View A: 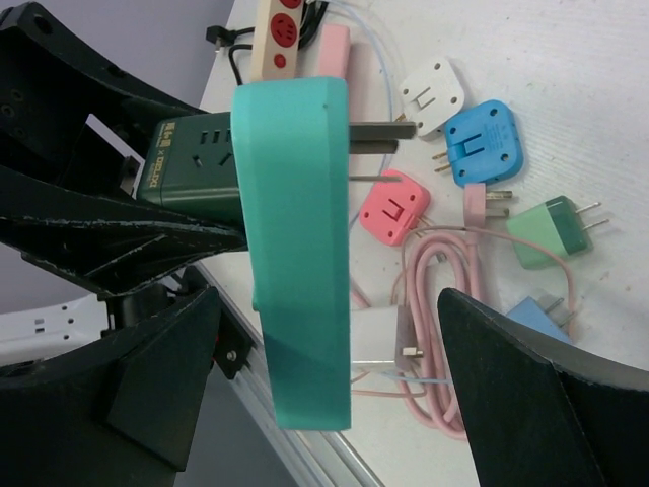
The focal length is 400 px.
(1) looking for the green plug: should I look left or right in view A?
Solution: right
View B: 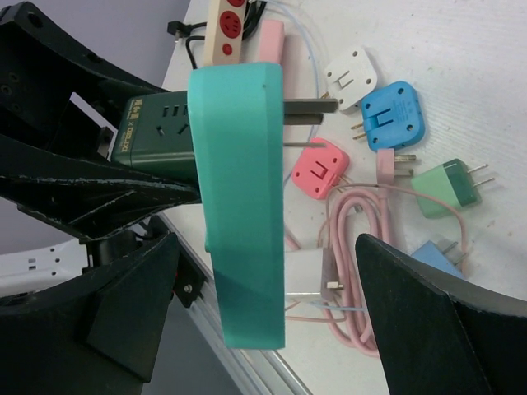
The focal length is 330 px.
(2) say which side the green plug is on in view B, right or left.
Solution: right
